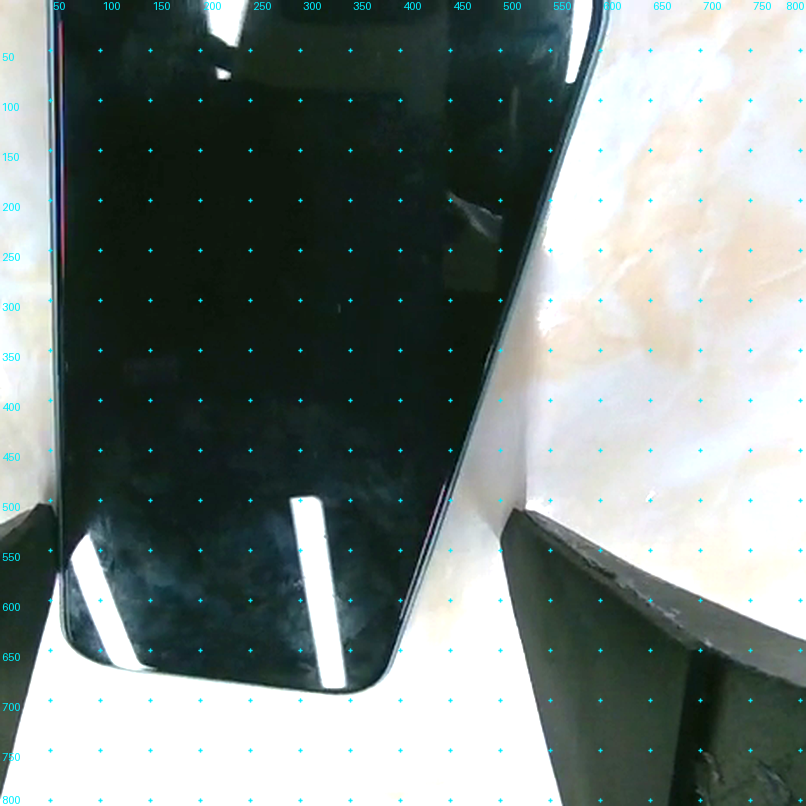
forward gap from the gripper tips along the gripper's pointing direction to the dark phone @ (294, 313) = 0.013 meters.
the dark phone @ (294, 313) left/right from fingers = 0.003 meters to the right.
